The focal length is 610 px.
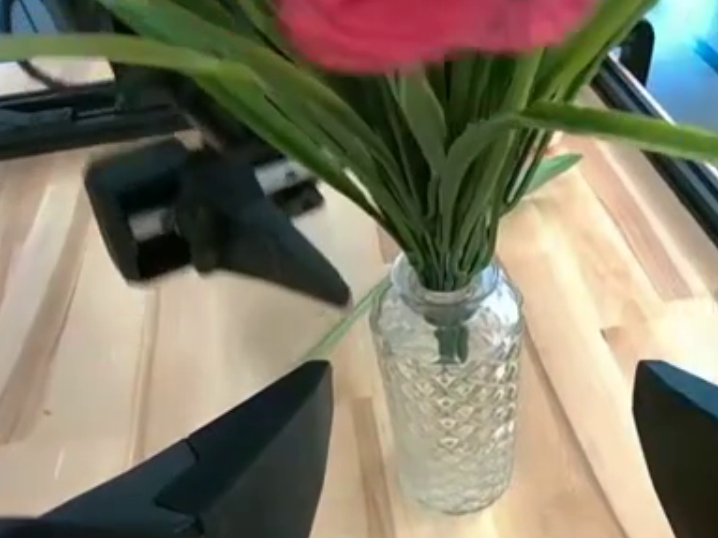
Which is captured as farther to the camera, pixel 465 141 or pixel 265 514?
pixel 465 141

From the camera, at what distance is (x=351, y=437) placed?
313mm

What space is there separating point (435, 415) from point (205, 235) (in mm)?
124

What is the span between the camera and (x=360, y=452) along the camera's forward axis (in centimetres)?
30.6

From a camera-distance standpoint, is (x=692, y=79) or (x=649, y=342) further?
(x=692, y=79)

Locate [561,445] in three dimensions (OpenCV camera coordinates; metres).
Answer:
(0.101, 0.088, 0.290)

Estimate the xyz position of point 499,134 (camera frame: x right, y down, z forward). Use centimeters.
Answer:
(2.9, -2.7, 12.1)

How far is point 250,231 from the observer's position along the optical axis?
257 millimetres

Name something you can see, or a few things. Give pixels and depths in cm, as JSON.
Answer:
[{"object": "vase", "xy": [448, 398], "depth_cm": 21.0}]

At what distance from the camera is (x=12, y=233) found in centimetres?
47.2

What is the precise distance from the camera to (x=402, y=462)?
10.61 inches

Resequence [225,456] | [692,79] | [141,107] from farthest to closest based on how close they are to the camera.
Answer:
[692,79]
[141,107]
[225,456]

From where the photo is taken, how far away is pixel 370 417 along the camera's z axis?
319 millimetres

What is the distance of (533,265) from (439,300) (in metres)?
0.206

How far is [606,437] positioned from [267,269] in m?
0.184

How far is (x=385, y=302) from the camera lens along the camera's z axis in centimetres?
20.7

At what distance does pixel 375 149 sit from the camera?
138 mm

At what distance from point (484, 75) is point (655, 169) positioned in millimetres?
372
